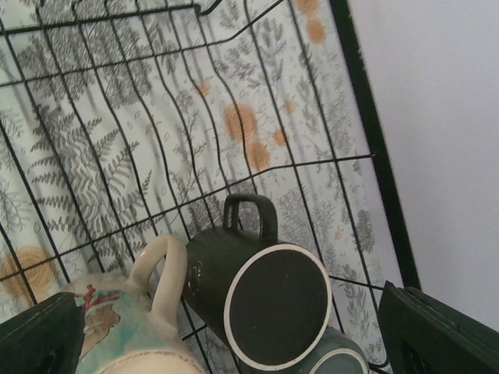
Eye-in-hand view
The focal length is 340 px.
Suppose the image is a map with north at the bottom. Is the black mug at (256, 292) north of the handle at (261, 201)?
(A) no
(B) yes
B
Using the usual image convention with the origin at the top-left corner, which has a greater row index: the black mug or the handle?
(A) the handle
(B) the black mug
B
